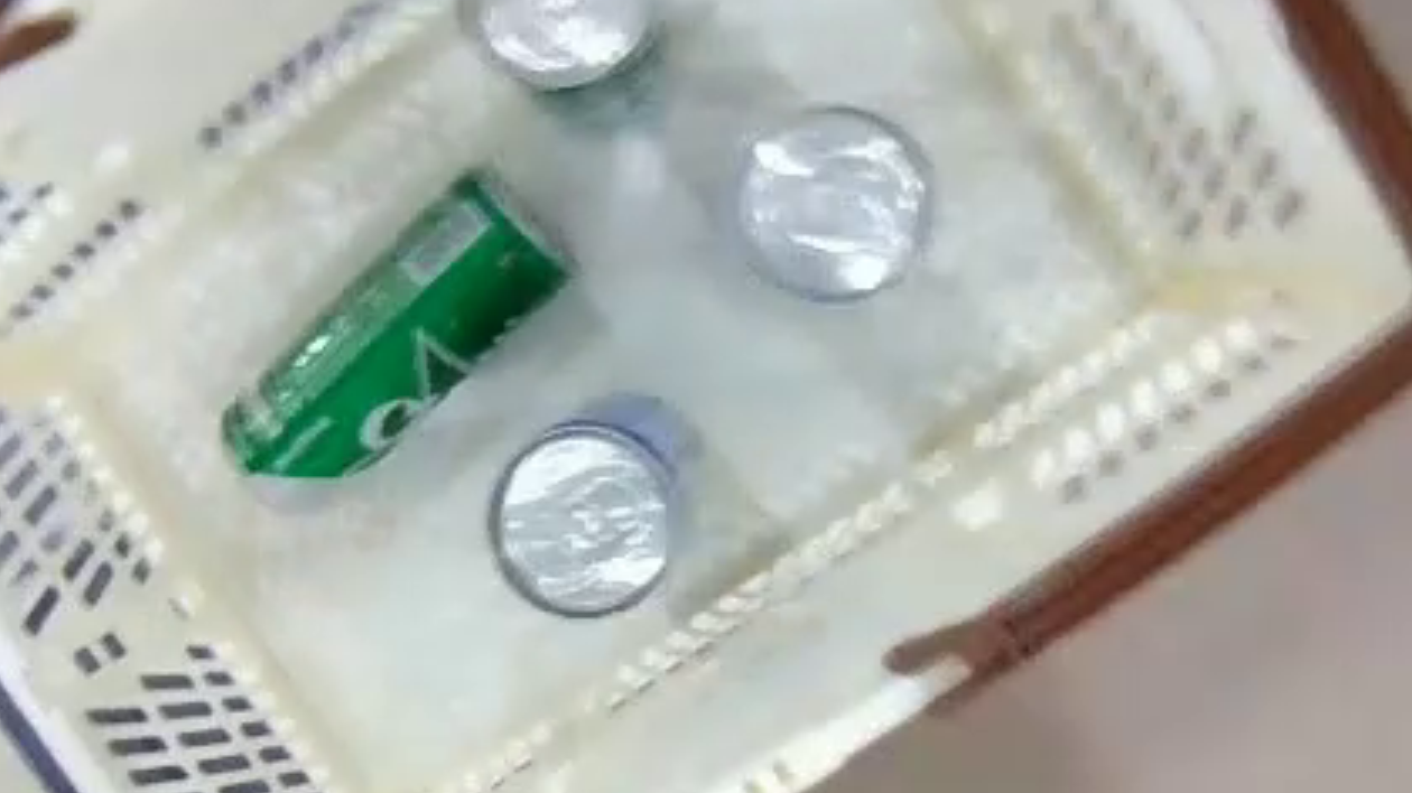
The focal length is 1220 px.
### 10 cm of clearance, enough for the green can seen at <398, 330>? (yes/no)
Yes

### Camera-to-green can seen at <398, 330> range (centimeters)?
39.0 cm

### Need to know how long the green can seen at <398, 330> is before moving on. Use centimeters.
12.3 cm

